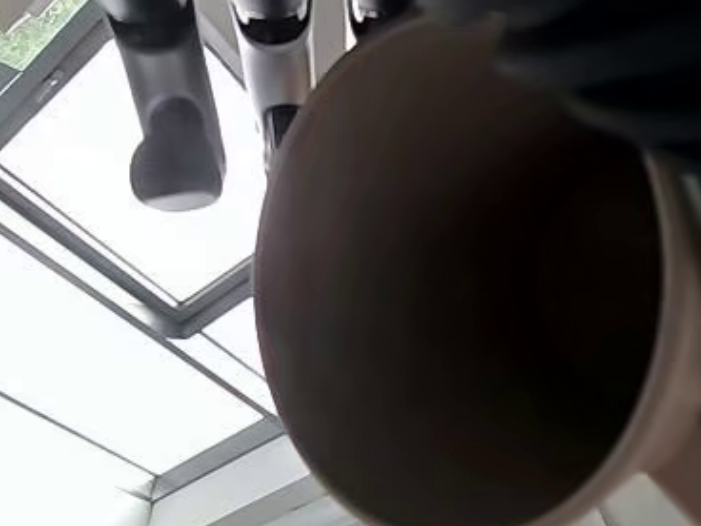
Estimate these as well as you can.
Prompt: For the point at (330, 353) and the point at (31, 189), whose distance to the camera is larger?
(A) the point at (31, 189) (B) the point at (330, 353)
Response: (A)

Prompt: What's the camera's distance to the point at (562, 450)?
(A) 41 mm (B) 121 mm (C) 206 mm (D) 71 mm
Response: (B)

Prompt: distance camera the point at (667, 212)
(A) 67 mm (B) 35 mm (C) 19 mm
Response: (A)

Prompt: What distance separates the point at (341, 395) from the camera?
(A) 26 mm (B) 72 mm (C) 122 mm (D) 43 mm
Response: (C)

